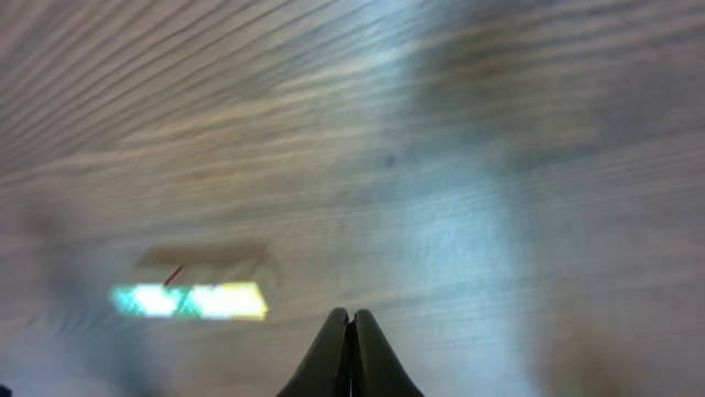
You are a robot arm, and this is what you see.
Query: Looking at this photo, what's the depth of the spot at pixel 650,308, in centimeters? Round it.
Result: 22 centimeters or so.
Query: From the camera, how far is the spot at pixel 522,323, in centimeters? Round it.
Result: 25 centimeters.
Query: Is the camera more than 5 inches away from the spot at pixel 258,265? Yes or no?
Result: Yes
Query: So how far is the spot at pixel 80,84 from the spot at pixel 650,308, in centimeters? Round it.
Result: approx 40 centimeters
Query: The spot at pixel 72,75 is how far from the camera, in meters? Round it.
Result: Around 0.24 meters.
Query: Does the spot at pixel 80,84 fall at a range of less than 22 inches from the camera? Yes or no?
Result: Yes
